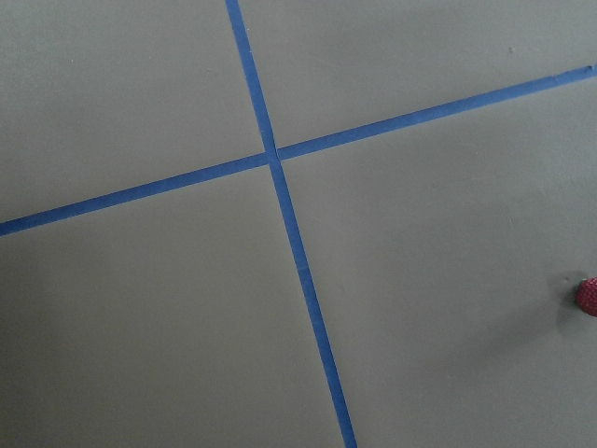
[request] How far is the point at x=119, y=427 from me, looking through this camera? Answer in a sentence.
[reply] Looking through the camera, the point at x=119, y=427 is about 35.5 cm away.
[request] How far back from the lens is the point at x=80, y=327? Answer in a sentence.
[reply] The estimated depth of the point at x=80, y=327 from the camera is 35.1 cm.
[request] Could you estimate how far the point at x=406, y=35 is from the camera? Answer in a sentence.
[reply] The depth of the point at x=406, y=35 is 34.4 cm.
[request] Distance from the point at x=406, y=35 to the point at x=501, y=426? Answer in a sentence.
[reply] The point at x=406, y=35 lies at a distance from the point at x=501, y=426 of about 32.7 cm.
